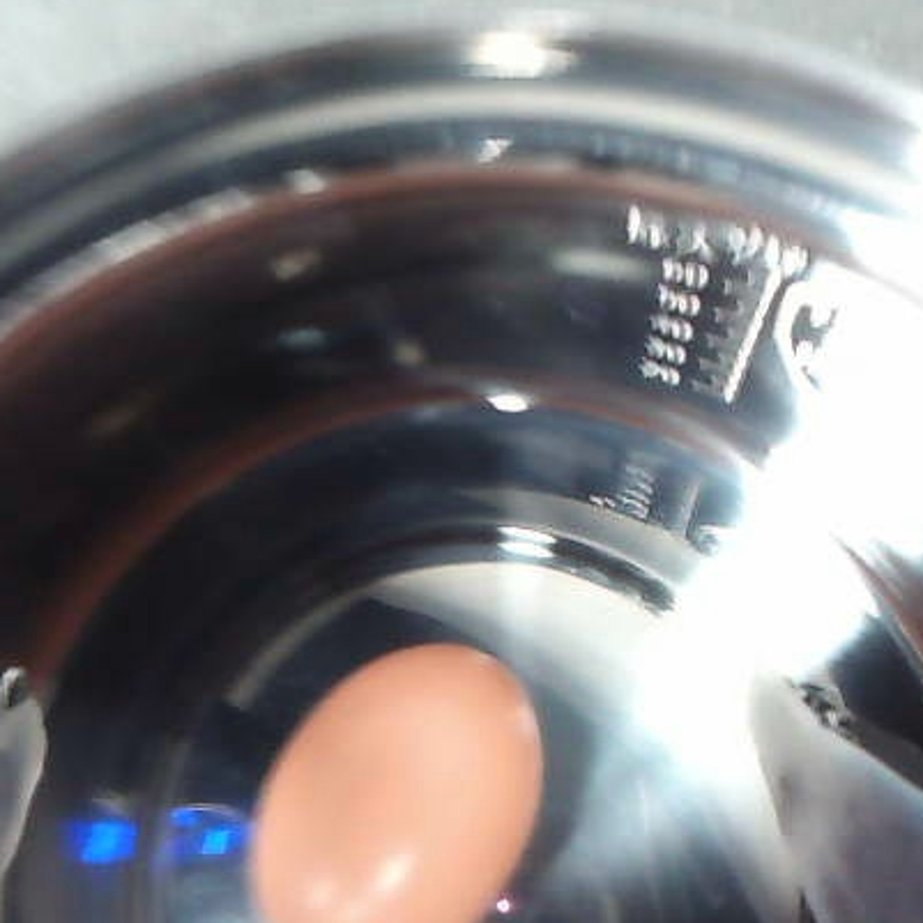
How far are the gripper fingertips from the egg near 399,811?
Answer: About 0.033 m
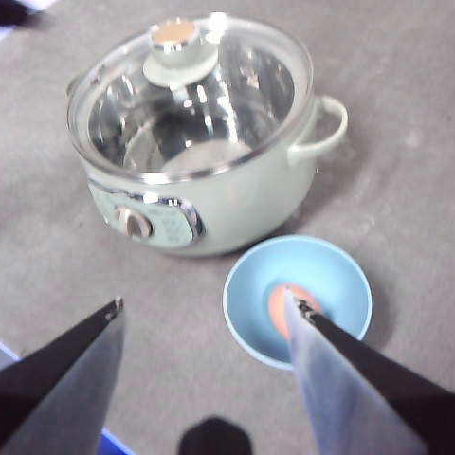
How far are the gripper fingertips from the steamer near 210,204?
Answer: About 0.235 m
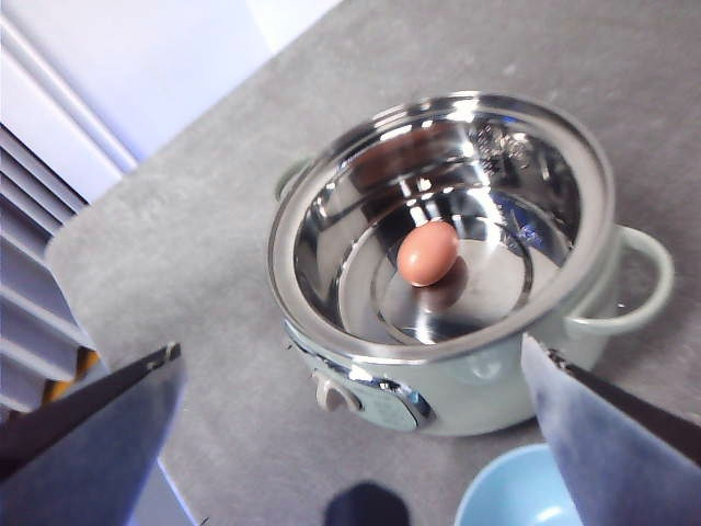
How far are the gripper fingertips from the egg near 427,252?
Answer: About 0.249 m
